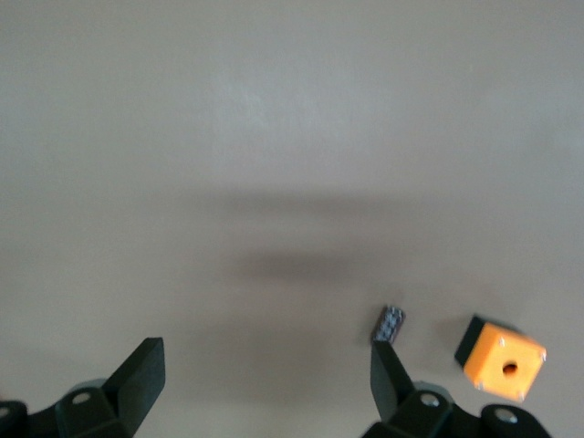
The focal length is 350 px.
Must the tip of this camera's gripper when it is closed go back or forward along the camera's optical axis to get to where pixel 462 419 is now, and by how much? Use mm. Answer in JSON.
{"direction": "back", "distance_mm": 61}

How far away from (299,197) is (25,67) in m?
0.386

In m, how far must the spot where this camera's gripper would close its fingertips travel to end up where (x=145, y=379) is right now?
0.055

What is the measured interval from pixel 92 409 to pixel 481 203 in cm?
50.2

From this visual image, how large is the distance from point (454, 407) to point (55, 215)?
0.535 meters

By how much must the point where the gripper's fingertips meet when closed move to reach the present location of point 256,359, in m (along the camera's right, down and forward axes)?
(-0.045, 0.147, 0.362)

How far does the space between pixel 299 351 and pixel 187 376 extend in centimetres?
17.4

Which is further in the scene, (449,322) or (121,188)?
(449,322)

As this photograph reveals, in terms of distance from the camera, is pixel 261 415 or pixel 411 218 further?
pixel 261 415

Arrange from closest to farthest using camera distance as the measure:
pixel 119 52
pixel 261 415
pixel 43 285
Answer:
pixel 119 52, pixel 43 285, pixel 261 415

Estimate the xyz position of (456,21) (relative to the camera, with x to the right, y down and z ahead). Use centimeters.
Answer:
(20.4, -25.0, 44.0)

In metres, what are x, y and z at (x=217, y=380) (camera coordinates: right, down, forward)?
(-0.116, 0.242, 0.532)

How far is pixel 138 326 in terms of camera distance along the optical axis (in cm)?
51.3

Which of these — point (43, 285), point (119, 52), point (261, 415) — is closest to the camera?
point (119, 52)

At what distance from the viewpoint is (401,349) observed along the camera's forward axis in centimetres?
52.6

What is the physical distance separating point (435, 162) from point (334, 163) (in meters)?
0.136

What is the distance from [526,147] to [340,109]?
0.255 metres

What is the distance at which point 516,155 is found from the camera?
472 millimetres

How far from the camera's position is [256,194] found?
478 mm

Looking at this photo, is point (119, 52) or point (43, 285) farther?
point (43, 285)

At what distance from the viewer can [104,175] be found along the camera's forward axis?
1.545 ft

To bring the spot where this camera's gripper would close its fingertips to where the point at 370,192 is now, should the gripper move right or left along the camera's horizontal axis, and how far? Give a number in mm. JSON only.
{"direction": "right", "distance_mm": 113}

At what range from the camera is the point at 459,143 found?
468 mm

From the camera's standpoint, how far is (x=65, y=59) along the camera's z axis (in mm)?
442

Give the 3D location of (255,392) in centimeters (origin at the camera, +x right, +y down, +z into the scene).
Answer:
(-5.9, 26.4, 53.7)

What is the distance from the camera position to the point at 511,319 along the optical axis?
0.518m

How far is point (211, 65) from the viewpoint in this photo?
44.6 centimetres
